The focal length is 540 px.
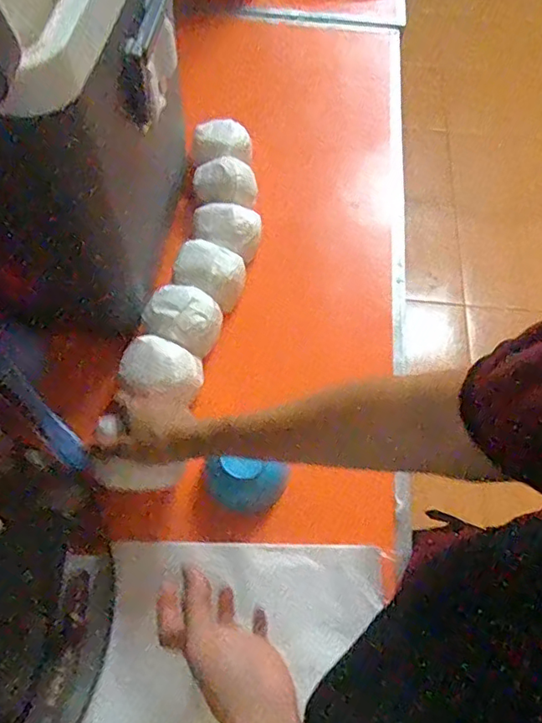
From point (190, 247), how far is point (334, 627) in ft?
1.439

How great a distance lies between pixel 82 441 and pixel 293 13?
0.876 m

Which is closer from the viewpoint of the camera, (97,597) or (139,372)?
(97,597)

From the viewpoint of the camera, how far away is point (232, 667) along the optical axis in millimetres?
345

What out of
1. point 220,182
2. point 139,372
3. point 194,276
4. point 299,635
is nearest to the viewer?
point 299,635

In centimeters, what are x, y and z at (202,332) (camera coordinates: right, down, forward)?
(-7.7, -3.2, 60.8)

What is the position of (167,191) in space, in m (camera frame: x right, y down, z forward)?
(-0.121, -0.199, 0.632)

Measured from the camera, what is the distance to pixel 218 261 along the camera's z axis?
0.635m

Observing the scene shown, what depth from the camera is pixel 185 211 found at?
2.131ft

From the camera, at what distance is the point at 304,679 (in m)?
0.475

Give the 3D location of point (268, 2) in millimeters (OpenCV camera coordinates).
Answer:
(-4, -662, 998)

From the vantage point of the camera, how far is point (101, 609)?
19.36 inches

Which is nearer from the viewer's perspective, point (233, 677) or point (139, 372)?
point (233, 677)

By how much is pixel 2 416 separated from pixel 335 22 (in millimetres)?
884

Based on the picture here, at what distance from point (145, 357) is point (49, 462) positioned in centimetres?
14.0

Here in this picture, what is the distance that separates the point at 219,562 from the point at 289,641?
0.312 feet

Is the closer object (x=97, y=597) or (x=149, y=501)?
(x=97, y=597)

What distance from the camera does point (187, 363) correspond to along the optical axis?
1.945 ft

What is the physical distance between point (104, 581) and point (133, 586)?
1.05 inches

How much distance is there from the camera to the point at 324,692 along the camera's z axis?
342mm

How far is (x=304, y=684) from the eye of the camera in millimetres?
473

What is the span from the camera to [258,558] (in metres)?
0.524

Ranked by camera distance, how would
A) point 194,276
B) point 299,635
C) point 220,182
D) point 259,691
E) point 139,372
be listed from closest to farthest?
point 259,691, point 299,635, point 139,372, point 194,276, point 220,182
